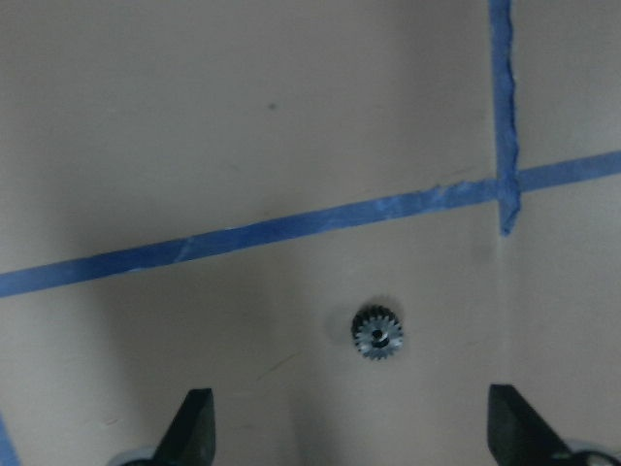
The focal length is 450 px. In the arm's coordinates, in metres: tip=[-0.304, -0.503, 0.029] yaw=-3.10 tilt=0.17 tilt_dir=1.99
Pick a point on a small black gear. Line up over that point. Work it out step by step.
Small black gear: at (375, 325)
Spot straight below the gripper: (336, 345)
Gap right in the picture ~ 0.017 m
Gap up in the picture ~ 0.009 m
Picture right, in the arm's axes = (cos(yaw), sin(yaw)) = (cos(-3.10), sin(-3.10)) = (-0.999, -0.042)
Picture up, in the arm's axes = (-sin(yaw), cos(yaw)) = (0.042, -0.999)
Move = gap right * picture right + gap up * picture up = 0.017 * (-0.999, -0.042) + 0.009 * (0.042, -0.999) = (-0.017, -0.010) m
Target = tip + move = (-0.304, -0.503) + (-0.017, -0.010) = (-0.321, -0.513) m
Length of the move = sqrt((-0.017)**2 + (-0.010)**2) = 0.01972 m
Lined up to begin with (within 0.02 m)? 0.01972 < 0.02, so yes
